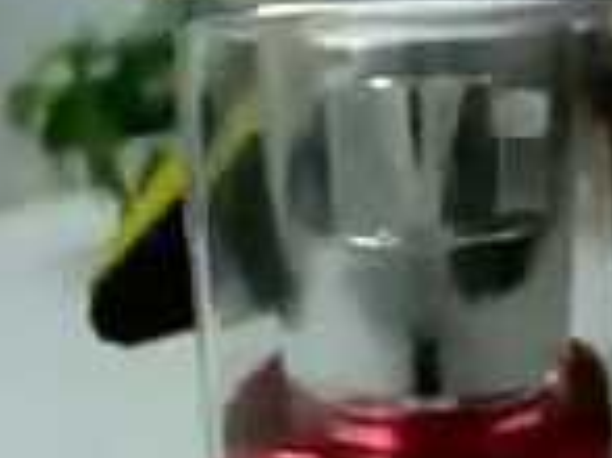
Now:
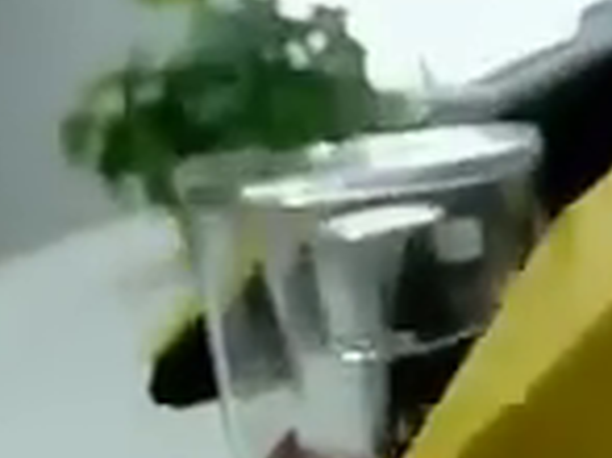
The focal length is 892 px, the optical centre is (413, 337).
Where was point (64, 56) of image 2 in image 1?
[18, 27]
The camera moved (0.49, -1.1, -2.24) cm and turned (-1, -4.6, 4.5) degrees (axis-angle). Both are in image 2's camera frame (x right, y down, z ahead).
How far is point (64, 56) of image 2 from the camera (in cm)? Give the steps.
Match in image 1: (18, 27)
Lens distortion: too large to triangulate
Estimated depth: about 248.7 cm
